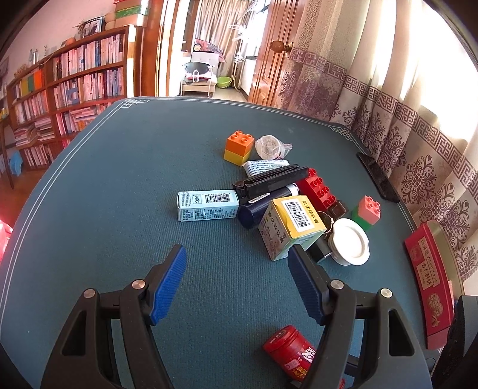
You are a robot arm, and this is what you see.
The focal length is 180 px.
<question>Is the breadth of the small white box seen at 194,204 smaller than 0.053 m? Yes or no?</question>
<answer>yes</answer>
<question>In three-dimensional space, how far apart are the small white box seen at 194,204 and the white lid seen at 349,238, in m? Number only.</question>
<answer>0.191</answer>
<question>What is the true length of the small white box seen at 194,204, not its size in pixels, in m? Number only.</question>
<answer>0.064</answer>
